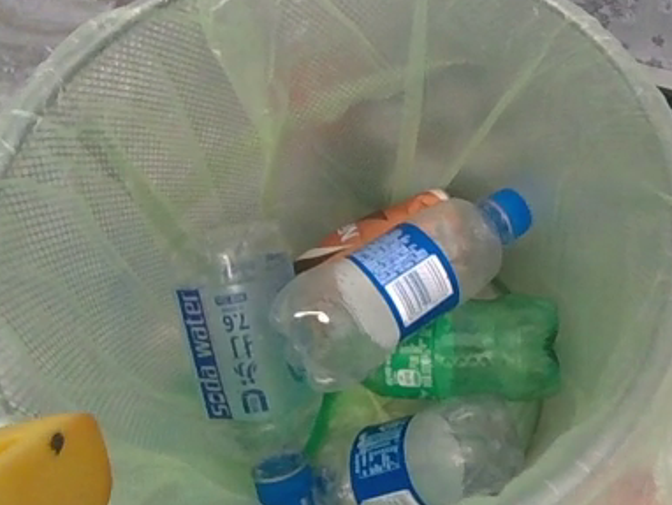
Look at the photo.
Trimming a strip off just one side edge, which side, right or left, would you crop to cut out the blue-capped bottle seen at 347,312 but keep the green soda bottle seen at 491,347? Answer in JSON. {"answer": "left"}
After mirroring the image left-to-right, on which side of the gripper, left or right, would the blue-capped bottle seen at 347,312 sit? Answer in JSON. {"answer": "right"}
